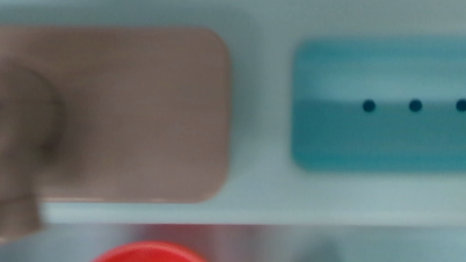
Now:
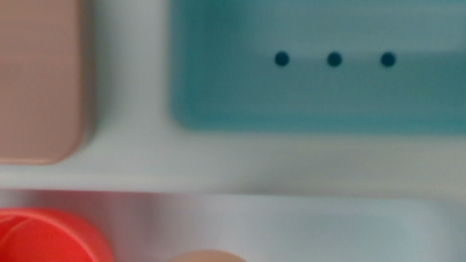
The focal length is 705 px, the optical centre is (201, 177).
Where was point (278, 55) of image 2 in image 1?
[366, 102]
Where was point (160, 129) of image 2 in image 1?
[284, 171]
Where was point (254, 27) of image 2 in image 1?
[345, 81]
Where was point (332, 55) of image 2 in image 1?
[413, 102]
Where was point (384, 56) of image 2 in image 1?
[459, 102]
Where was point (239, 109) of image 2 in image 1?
[333, 152]
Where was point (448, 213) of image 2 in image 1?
out of view
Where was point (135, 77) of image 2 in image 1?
[263, 127]
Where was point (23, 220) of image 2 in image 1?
[139, 254]
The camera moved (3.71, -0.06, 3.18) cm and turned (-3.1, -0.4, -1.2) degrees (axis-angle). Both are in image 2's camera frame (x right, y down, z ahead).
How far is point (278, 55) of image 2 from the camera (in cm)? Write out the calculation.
Match in image 1: (366, 102)
Lens distortion: small
Without the rotation = (366, 102) rotated by (3.1, 0.4, 1.2) degrees = (374, 67)
Parallax in x = 374 − 278 = 96 px
Pixels from centre = 374 − 201 = 173 px
Depth = (focal length × move right − pixels from centre × move ahead) / parallax = (705 × 3.71 − 173 × 3.18) / 96 = (2615.55 − 550.14) / 96 = 2065.41 / 96 = 21.5 cm
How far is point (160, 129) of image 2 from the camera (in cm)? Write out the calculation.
Match in image 1: (284, 171)
Lens distortion: small
Without the rotation = (284, 171) rotated by (3.1, 0.4, 1.2) degrees = (290, 135)
Parallax in x = 290 − 160 = 130 px
Pixels from centre = 290 − 201 = 89 px
Depth = (focal length × move right − pixels from centre × move ahead) / parallax = (705 × 3.71 − 89 × 3.18) / 130 = (2615.55 − 283.02) / 130 = 2332.53 / 130 = 17.9 cm
